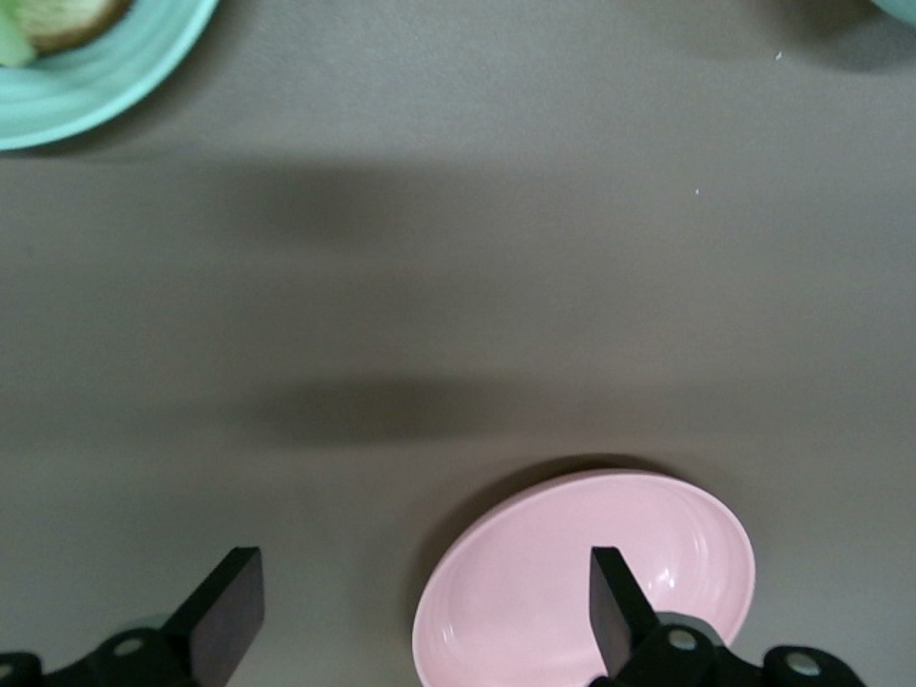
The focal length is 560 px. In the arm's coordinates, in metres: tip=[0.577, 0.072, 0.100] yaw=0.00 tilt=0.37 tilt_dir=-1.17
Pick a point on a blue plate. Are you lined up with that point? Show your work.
Blue plate: at (72, 92)
Going straight down, the gripper lands at: (405, 389)
Gap right in the image ≈ -0.107 m
Gap up in the image ≈ 0.129 m
Image right, in the arm's axes = (cos(yaw), sin(yaw)) = (cos(0.00), sin(0.00)) = (1.000, 0.000)
Image up, in the arm's axes = (-sin(yaw), cos(yaw)) = (0.000, 1.000)
Move = gap right · image right + gap up · image up = -0.107 · (1.000, 0.000) + 0.129 · (0.000, 1.000) = (-0.107, 0.129) m
Target = tip + move = (0.577, 0.072) + (-0.107, 0.129) = (0.470, 0.201) m
Length of the move = √((-0.107)² + 0.129²) = 0.168 m
Lined up (within 0.02 m)? 0.168 ≥ 0.02, so no
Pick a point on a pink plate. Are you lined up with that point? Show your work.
Pink plate: at (501, 621)
Going straight down, the gripper lands at: (405, 389)
Gap right in the image ≈ 0.047 m
Gap up in the image ≈ -0.157 m
Image right, in the arm's axes = (cos(yaw), sin(yaw)) = (cos(0.00), sin(0.00)) = (1.000, 0.000)
Image up, in the arm's axes = (-sin(yaw), cos(yaw)) = (0.000, 1.000)
Move = gap right · image right + gap up · image up = 0.047 · (1.000, 0.000) + (-0.157) · (0.000, 1.000) = (0.047, -0.157) m
Target = tip + move = (0.577, 0.072) + (0.047, -0.157) = (0.624, -0.085) m
Length of the move = √(0.047² + (-0.157)²) = 0.164 m
Lined up (within 0.02 m)? 0.164 ≥ 0.02, so no
